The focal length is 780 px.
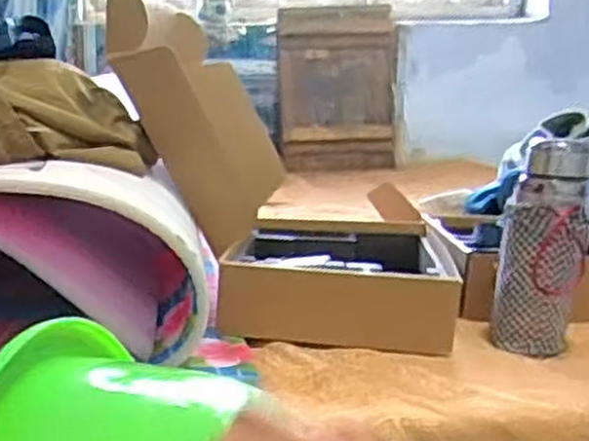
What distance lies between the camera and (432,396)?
0.74 m

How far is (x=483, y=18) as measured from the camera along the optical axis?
2.84 m

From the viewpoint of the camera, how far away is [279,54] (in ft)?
7.81

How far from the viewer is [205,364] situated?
768 millimetres

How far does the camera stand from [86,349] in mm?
429

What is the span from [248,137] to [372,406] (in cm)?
58.4

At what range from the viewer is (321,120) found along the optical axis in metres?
2.38

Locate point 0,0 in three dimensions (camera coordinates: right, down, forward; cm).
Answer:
(-84.5, -63.2, 220.7)

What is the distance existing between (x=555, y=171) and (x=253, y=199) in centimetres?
44.8

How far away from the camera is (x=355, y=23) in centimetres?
232.2

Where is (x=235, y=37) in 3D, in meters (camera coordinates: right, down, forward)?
(-0.189, -0.539, 2.412)

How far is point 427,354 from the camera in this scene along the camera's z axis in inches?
34.14

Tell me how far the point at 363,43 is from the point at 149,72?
1.57m

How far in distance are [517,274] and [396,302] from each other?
0.458ft

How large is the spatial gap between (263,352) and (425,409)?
0.20 meters

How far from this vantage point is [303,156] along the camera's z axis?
2420 millimetres

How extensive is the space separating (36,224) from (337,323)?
34.8 cm

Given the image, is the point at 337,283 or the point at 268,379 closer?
the point at 268,379

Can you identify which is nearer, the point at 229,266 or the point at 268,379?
the point at 268,379

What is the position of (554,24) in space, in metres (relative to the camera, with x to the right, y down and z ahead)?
(0.784, -0.597, 2.738)
